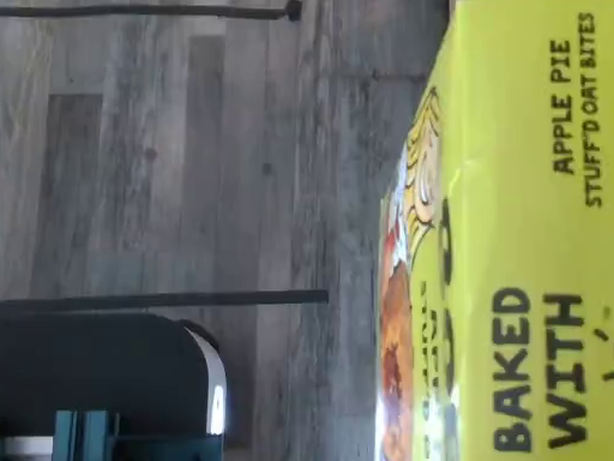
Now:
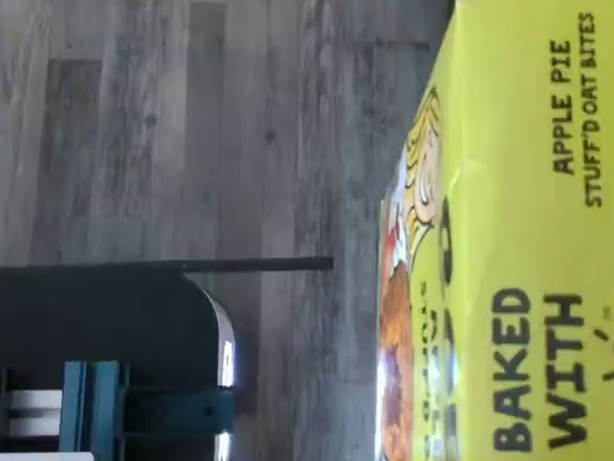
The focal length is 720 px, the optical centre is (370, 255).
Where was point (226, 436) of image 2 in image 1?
out of view
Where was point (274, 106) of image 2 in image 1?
[271, 139]
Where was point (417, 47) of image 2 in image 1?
[413, 80]
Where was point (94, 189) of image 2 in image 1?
[93, 222]
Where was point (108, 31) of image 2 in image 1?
[108, 66]
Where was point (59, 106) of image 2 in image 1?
[60, 140]
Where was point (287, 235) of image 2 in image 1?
[283, 268]
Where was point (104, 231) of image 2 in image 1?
[103, 264]
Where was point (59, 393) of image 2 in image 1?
[50, 440]
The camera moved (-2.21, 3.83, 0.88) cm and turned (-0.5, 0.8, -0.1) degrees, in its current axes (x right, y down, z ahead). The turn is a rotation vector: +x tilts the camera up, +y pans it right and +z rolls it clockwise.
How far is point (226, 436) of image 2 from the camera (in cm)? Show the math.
In image 1: out of view, so can't triangulate
Estimated depth: about 67.1 cm
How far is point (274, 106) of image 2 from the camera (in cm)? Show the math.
In image 1: (271, 139)
Lens distortion: small
With the camera's turn undone = (271, 139) rotated by (0.5, -0.8, 0.1) degrees = (261, 132)
Shift in y = 132 - 106 = 26 px
Pixels from centre = 132 - 255 = -123 px
Depth = (focal length * move down - pixels from centre * move ahead) / shift = (720 * 3.83 - (-123) * 0.88) / 26 = (2757.6 - (-108.24)) / 26 = 2865.84 / 26 = 110.2 cm
